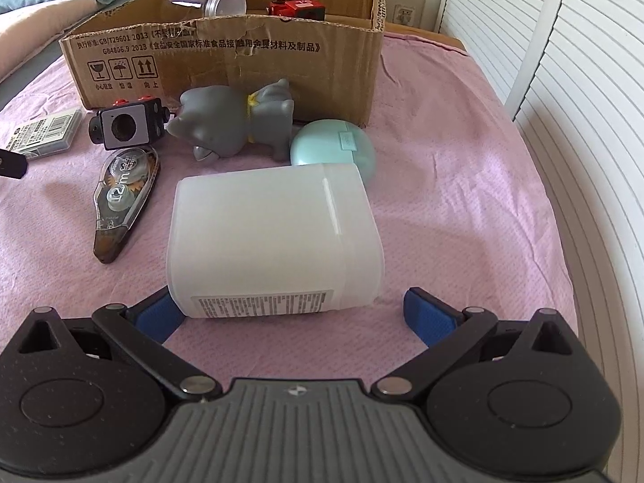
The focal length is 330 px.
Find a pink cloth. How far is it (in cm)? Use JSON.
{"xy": [460, 204], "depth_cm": 19.2}
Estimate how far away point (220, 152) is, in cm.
19.6
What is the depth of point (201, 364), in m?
0.131
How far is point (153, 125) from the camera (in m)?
0.193
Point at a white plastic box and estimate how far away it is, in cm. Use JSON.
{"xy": [274, 240], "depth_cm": 12.3}
